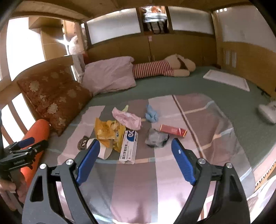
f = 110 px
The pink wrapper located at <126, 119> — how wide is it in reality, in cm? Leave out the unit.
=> 5.4
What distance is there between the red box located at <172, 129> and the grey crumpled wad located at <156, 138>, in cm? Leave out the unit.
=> 6.1
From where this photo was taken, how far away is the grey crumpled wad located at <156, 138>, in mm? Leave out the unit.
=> 327
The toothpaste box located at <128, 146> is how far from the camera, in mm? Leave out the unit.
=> 342
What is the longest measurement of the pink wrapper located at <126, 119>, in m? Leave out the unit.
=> 0.125
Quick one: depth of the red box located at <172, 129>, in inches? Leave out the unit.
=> 13.0
